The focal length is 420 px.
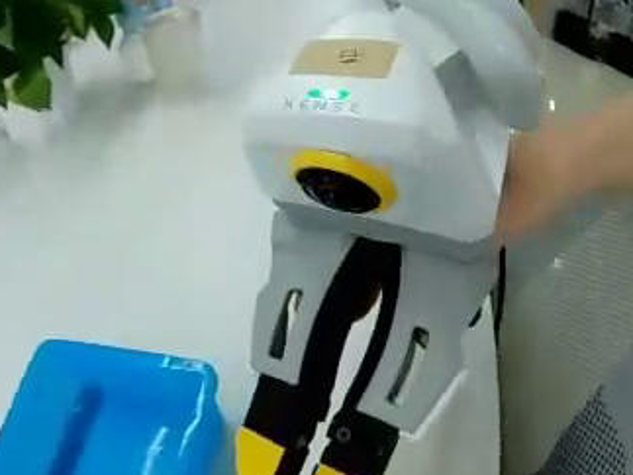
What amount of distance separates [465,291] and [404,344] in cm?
2.7

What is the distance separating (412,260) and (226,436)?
15.9 cm

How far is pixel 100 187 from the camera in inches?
16.29

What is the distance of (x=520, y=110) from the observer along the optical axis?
91 millimetres

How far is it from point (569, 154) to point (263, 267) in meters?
0.227

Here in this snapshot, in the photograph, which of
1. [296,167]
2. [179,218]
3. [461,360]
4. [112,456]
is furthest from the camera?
[179,218]

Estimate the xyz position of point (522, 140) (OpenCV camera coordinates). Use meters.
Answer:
(0.087, -0.045, 0.158)

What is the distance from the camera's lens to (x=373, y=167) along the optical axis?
9.3 centimetres

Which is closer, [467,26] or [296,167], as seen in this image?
[467,26]

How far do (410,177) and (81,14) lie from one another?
0.568 metres

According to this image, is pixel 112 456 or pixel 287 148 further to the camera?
pixel 112 456

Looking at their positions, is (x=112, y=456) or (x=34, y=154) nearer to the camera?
(x=112, y=456)

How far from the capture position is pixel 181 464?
0.533 feet

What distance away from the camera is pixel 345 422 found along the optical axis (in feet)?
0.419

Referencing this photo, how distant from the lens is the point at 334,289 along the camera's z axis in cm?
14.9

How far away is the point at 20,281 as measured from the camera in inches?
12.53

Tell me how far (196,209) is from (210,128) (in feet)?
0.515

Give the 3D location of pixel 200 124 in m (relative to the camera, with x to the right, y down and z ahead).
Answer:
(-0.139, -0.147, 0.494)

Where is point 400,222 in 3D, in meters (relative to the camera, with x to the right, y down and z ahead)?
(0.024, -0.005, 0.115)

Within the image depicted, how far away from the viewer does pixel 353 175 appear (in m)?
0.096

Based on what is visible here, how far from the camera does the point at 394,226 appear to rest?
0.422 feet

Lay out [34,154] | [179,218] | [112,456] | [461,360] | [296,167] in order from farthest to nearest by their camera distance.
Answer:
[34,154] > [179,218] > [112,456] > [461,360] > [296,167]

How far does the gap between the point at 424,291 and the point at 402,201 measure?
43mm
